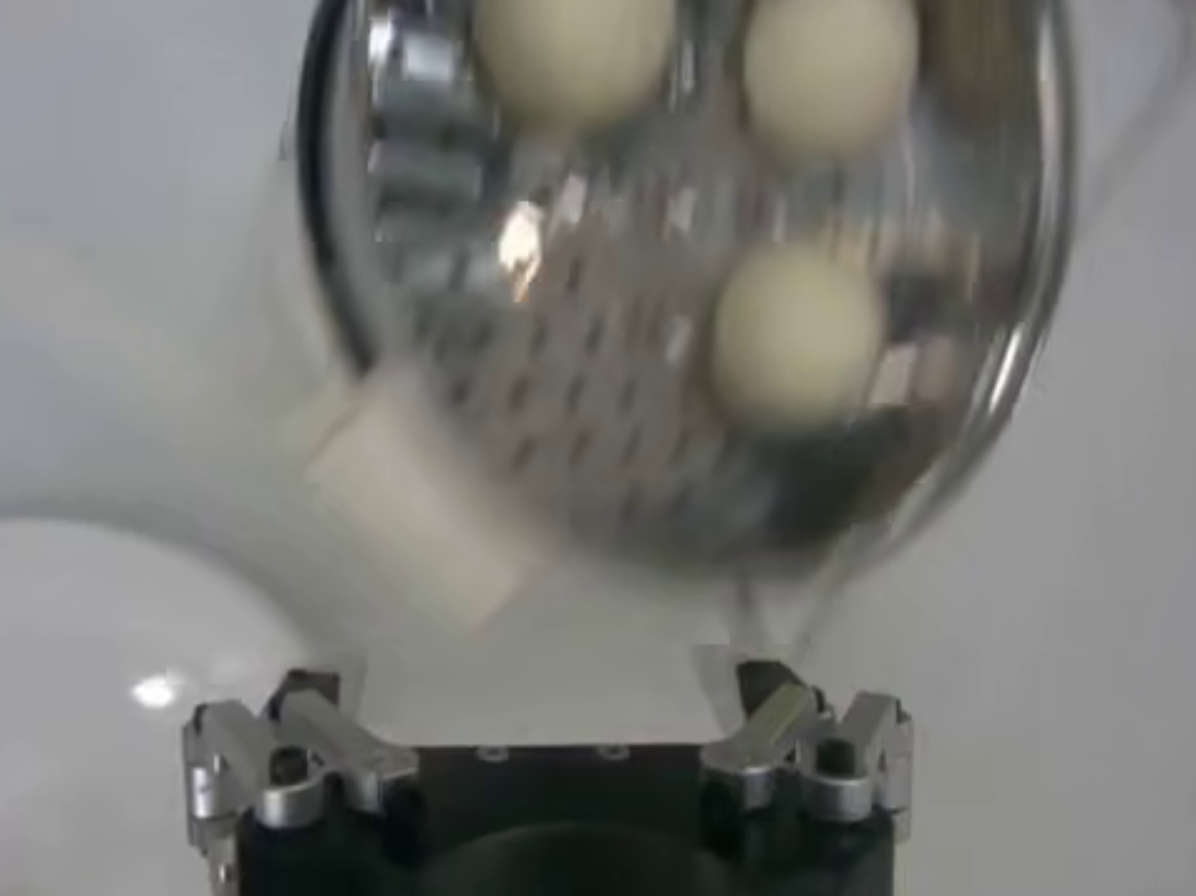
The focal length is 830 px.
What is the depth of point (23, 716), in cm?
39.4
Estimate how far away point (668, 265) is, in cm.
32.5
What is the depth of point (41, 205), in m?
0.38
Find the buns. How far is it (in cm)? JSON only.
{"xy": [796, 333], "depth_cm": 31.8}
